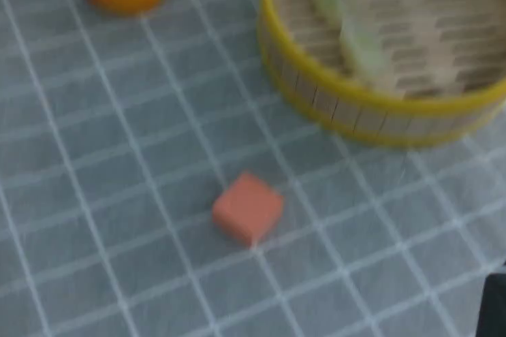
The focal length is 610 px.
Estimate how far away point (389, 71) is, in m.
0.472
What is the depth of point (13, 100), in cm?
47.0
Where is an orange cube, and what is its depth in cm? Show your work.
Location: (248, 205)
Edge pixels: (228, 233), (267, 185)
Span in pixels = √((267 - 228)² + (233 - 185)²) = 62 px
Actual span ≈ 4.2 cm
Distance from the camera = focal length × actual span / span in pixels = 610 × 4.2 / 62 = 41.3 cm
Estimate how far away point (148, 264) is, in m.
0.423
